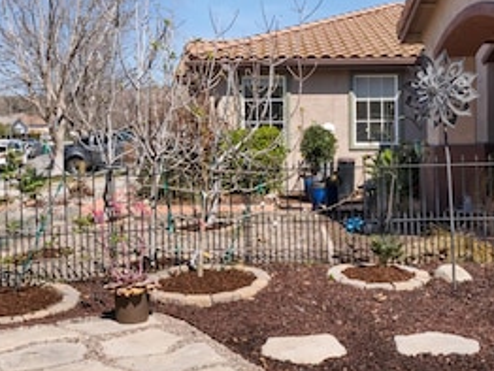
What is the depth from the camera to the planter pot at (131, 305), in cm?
552.0
